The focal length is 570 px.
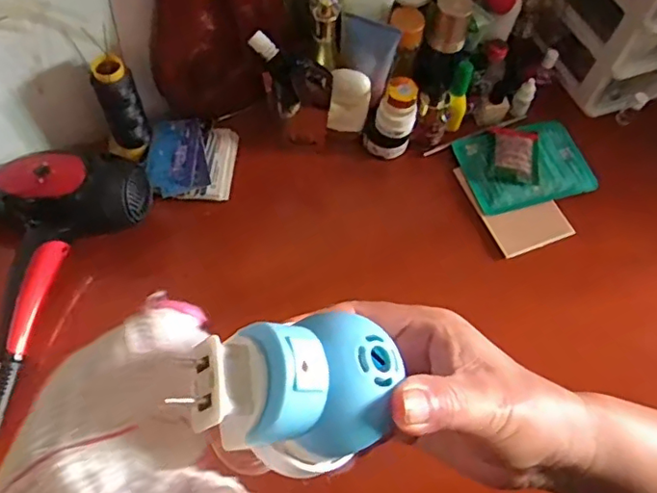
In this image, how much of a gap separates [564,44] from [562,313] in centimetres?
33.9

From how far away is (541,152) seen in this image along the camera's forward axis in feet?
2.19

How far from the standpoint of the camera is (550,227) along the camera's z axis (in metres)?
0.63

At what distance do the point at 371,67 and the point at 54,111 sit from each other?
342 mm

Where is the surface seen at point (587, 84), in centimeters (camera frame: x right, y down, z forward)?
(32.2, -20.2, 70.6)

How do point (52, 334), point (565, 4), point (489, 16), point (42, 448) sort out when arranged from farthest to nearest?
1. point (565, 4)
2. point (489, 16)
3. point (52, 334)
4. point (42, 448)

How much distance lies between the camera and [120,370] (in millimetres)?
198

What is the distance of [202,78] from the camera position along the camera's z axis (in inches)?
24.34

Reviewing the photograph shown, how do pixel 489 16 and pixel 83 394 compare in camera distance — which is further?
pixel 489 16

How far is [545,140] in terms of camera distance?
674mm

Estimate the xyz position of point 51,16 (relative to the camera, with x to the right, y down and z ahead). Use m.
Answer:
(-0.250, -0.207, 0.511)

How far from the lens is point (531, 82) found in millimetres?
677

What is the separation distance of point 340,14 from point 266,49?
0.276ft

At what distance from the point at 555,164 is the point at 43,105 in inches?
22.46

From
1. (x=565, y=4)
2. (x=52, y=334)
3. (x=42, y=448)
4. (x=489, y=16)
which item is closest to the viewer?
(x=42, y=448)

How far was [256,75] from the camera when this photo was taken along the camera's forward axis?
0.62 m

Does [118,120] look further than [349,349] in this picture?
Yes

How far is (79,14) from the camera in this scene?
1.702 feet

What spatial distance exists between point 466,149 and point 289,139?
8.17 inches

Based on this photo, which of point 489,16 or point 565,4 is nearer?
point 489,16

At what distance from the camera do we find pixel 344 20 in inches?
22.88

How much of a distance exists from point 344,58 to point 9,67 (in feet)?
1.08

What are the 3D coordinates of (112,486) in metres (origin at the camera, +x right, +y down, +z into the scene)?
(-0.068, 0.075, 0.177)
